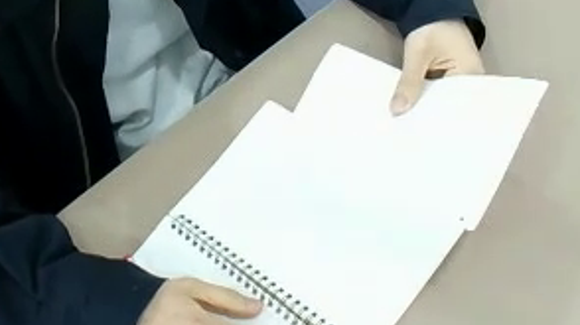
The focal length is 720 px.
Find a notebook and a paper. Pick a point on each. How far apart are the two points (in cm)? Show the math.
Notebook: at (279, 268), depth ≈ 57.7 cm
Paper: at (440, 127), depth ≈ 53.6 cm
Gap across the image ≈ 16.7 cm
Depth gap = 57.7 − 53.6 = 4.1 cm
Total distance = √(gap across the image² + depth gap²) = √(16.7² + 4.1²) = 17.2 cm
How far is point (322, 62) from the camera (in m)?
0.649
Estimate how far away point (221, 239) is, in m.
0.598
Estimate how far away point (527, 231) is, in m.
0.547
